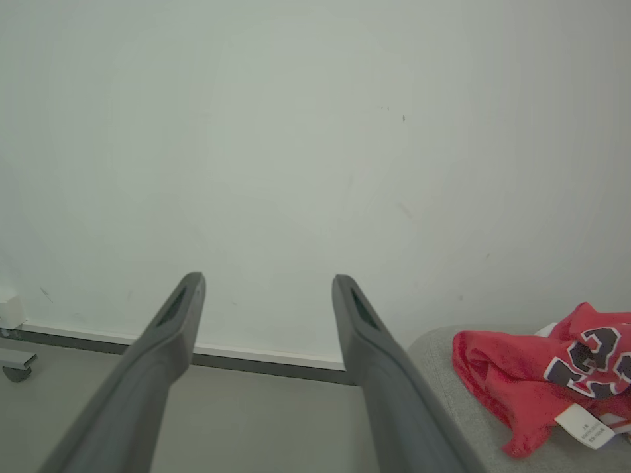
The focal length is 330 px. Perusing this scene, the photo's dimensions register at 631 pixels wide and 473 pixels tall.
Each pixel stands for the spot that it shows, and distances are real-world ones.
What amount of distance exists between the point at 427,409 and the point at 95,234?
0.834 metres

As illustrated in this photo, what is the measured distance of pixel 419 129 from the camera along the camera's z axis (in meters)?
0.585

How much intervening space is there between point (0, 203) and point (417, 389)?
1.018 m

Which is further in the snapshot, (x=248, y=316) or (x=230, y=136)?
(x=248, y=316)

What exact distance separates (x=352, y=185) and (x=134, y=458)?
594 millimetres

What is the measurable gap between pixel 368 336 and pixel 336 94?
0.564 metres

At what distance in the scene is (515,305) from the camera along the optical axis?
0.672 metres

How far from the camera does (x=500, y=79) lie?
1.812 feet

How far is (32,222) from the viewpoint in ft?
2.304

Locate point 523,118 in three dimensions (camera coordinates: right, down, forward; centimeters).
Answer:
(32.9, -18.6, 56.7)

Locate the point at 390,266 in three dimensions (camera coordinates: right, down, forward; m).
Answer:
(0.147, 0.062, 0.668)

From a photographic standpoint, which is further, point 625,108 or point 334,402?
point 334,402

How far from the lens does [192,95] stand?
0.595m

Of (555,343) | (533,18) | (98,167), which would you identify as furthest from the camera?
(98,167)

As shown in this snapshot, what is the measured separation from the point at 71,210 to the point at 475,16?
0.860 metres

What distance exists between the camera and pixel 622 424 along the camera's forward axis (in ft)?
0.834

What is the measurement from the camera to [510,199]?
609 millimetres

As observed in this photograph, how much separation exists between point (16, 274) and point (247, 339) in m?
0.658

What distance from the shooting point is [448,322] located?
2.286 feet

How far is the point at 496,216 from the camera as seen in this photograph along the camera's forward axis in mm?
621

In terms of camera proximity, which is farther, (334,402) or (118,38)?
(334,402)

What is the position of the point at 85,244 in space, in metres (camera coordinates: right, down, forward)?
(-0.554, 0.017, 0.710)

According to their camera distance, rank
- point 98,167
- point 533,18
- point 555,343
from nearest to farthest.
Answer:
point 555,343, point 533,18, point 98,167
